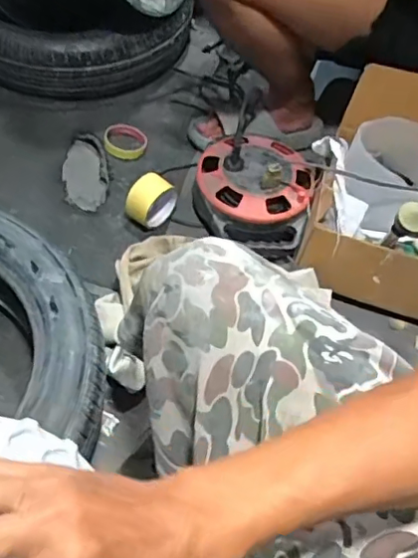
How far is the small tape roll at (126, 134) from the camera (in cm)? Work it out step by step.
Endpoints: (103, 142), (148, 142)
Physical size ≈ 8.7 cm
Size in pixels = 148 − 103 = 45 px
Focal length ≈ 570 px
Depth = focal length × physical size ÷ size in pixels = 570 × 8.7 ÷ 45 = 110.2 cm
